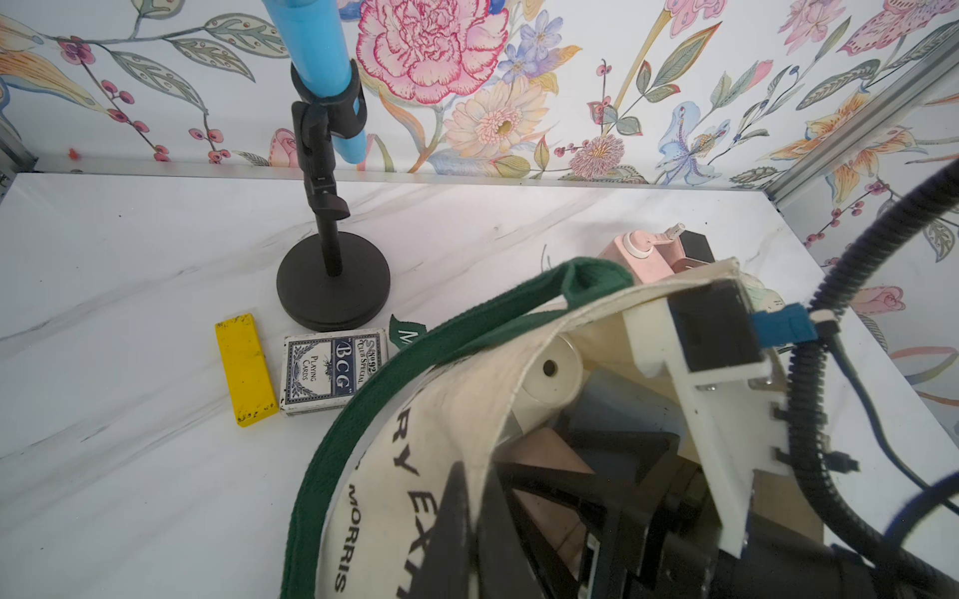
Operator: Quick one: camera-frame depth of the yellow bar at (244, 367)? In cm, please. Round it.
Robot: Its depth is about 29cm.
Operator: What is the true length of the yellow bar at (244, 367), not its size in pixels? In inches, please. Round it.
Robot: I make the yellow bar at (244, 367) about 4in.
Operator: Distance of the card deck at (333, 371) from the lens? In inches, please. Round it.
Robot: Close to 12in.
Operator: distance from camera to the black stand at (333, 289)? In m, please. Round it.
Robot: Close to 0.34m.
